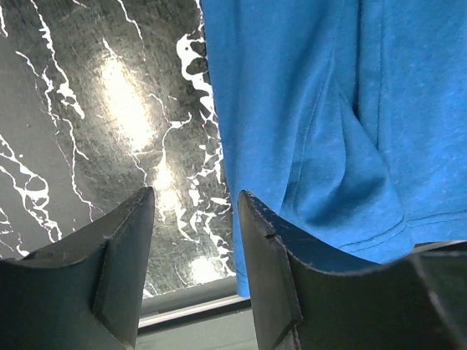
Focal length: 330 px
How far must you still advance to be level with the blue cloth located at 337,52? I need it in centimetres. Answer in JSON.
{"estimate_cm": 10.9}
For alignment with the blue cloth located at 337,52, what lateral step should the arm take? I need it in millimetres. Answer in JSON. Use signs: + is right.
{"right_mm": 91}
